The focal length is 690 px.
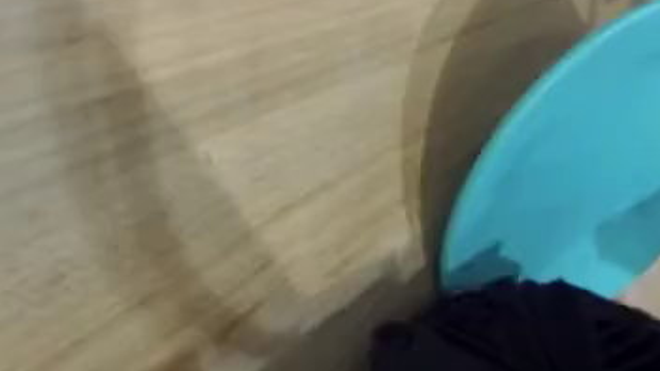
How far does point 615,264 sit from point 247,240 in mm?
129

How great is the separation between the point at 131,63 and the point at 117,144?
0.041 feet

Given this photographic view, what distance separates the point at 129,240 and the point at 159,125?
0.063 feet

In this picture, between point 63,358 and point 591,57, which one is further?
point 591,57

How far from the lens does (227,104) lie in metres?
0.124

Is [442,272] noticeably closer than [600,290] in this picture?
Yes

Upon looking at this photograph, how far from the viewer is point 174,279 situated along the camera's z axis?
12.0 centimetres

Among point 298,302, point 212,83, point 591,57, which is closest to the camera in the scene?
point 212,83

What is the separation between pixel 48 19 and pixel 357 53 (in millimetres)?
67

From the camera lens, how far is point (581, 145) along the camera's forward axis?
18.6cm

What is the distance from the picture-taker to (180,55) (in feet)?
0.378

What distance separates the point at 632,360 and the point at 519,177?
0.183ft

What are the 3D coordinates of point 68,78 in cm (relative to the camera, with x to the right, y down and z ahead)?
(-3.7, -1.5, 10.2)

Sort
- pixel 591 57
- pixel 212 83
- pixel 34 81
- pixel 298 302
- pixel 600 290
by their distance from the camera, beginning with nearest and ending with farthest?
pixel 34 81 → pixel 212 83 → pixel 298 302 → pixel 591 57 → pixel 600 290

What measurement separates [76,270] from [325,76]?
0.206 ft

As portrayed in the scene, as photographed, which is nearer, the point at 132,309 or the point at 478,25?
the point at 132,309

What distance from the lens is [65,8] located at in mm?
100

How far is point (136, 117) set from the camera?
0.111 m

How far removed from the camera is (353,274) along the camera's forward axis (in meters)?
0.159

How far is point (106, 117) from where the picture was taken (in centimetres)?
10.7

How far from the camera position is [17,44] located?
96 millimetres

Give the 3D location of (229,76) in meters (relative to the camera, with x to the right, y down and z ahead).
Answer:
(-0.018, -0.019, 0.123)

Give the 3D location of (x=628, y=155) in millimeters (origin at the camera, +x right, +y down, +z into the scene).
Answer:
(85, -8, 194)
